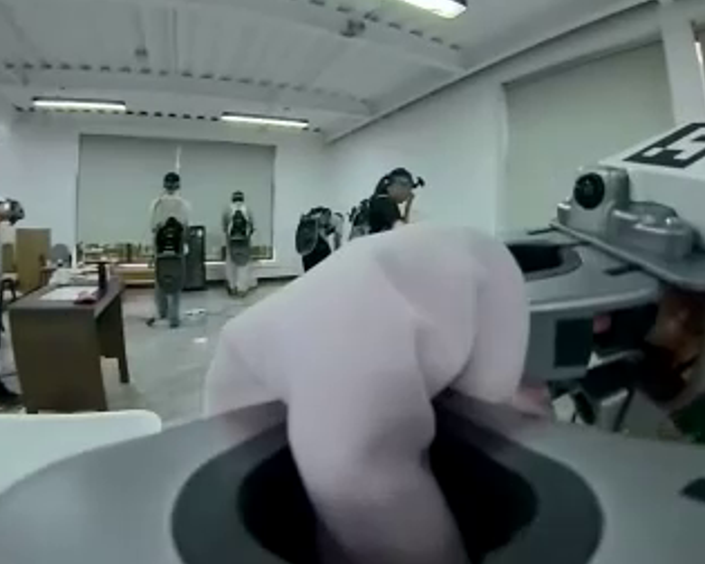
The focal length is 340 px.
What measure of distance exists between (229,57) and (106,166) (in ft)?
9.77

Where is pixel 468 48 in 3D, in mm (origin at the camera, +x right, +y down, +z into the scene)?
(1173, -2332, 2768)

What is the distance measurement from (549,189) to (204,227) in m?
4.93

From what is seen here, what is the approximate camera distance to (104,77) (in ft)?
10.01

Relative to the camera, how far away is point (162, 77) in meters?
3.33

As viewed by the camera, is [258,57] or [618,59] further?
[258,57]

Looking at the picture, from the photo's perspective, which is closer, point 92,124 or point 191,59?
point 191,59

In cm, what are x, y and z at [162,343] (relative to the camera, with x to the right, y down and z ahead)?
(-188.0, 65.3, 317.4)

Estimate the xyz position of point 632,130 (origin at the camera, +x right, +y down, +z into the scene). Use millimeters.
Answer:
(2171, -1093, 1952)

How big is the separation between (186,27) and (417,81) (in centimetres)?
267.6

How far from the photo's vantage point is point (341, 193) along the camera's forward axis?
236.22 inches

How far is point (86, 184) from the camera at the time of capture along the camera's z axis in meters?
4.39

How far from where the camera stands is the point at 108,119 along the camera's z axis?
167.46 inches

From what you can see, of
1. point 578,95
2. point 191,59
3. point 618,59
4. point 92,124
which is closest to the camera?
point 618,59

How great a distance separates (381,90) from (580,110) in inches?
105.70

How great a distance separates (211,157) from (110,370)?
12.430 feet

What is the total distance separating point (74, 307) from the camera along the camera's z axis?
4.925 ft

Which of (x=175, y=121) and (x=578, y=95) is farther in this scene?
(x=175, y=121)

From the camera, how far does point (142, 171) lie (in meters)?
4.71

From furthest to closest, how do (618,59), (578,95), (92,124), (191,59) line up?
(92,124) > (191,59) > (578,95) > (618,59)

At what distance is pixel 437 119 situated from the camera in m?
3.70

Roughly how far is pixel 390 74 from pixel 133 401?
13.621 feet

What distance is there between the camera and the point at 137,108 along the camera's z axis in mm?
4224
